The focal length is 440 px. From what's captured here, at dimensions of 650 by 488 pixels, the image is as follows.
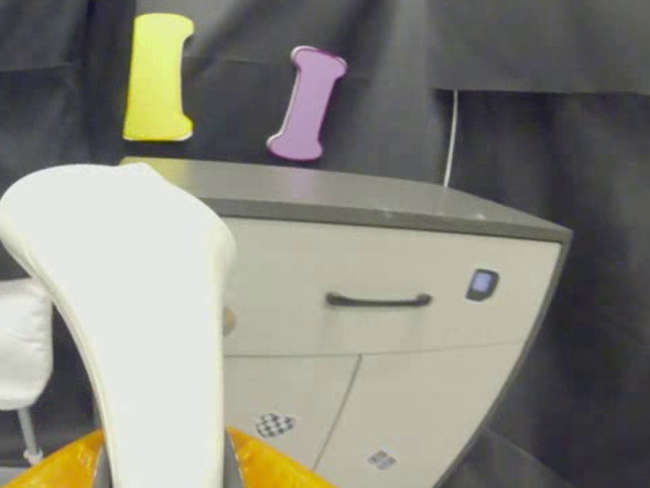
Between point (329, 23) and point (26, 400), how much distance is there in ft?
3.374

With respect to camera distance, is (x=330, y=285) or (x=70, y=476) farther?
(x=330, y=285)

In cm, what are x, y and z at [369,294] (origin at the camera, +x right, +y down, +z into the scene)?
(4.4, 5.3, 41.3)

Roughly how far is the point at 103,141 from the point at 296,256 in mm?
238

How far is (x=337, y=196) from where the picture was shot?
16.57 inches

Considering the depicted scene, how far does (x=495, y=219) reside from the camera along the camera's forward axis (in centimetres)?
45.6

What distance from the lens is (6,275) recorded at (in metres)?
0.335

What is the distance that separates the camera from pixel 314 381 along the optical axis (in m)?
0.432

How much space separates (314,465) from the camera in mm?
488

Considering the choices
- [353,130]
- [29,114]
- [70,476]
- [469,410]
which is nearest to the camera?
[70,476]

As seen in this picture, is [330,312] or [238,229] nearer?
[238,229]

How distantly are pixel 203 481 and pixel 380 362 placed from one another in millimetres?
373

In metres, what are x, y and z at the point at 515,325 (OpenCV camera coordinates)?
(0.254, 0.110, 0.510)

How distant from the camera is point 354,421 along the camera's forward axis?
0.477 m

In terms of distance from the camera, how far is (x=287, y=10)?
2.828 ft

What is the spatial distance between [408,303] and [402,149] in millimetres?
732

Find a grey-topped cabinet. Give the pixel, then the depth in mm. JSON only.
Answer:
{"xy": [379, 306], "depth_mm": 410}

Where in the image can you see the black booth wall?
(622, 171)

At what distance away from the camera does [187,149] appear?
0.854 m
